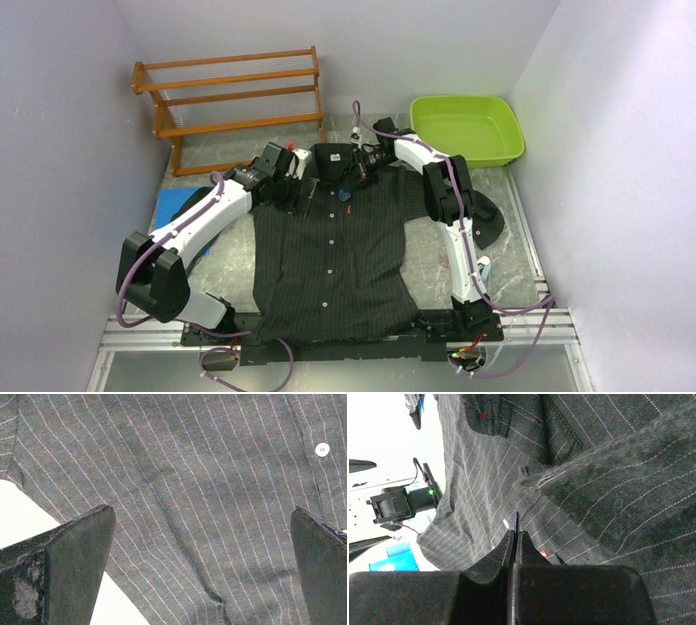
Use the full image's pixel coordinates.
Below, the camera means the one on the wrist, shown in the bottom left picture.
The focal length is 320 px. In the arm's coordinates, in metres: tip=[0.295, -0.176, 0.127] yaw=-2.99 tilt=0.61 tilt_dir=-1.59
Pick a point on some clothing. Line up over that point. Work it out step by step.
Clothing: pixel (197, 406)
Where the gripper would land: (191, 457)
Gap right in the picture ≈ 0.006 m
Gap up in the picture ≈ 0.040 m
Picture right, in the arm's axes = (cos(yaw), sin(yaw)) = (cos(-2.99), sin(-2.99)) = (-0.989, -0.151)
Picture up, in the arm's axes = (-sin(yaw), cos(yaw)) = (0.151, -0.989)
Move = gap right × picture right + gap up × picture up = 0.006 × (-0.989, -0.151) + 0.040 × (0.151, -0.989) = (0.000, -0.040) m
New position = tip + move = (0.295, -0.176) + (0.000, -0.040) = (0.295, -0.216) m
Length of the move = √(0.000² + (-0.040)²) = 0.040 m
Lined up to begin with (within 0.02 m)? 0.040 ≥ 0.02, so no
